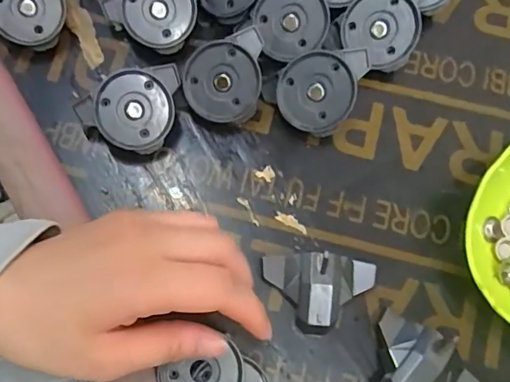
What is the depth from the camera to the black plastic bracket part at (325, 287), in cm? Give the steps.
Edges: (261, 274), (376, 274)
Physical size across the line of sight: about 6.0 cm
Size in the image = 376 - 261 = 115 px
Focal length: about 490 px
Distance from the camera = focal length * physical size / size in the image = 490 * 6.0 / 115 = 25.6 cm
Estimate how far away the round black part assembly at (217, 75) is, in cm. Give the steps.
Edges: (233, 34), (232, 125)
Physical size across the line of sight: about 5.1 cm
Size in the image = sqrt((233 - 232)^2 + (125 - 34)^2) = 91 px
Distance from the camera = focal length * physical size / size in the image = 490 * 5.1 / 91 = 27.5 cm
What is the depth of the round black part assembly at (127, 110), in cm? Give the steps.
Edges: (75, 110), (175, 110)
Physical size across the line of sight: about 5.6 cm
Size in the image = 175 - 75 = 100 px
Distance from the camera = focal length * physical size / size in the image = 490 * 5.6 / 100 = 27.4 cm
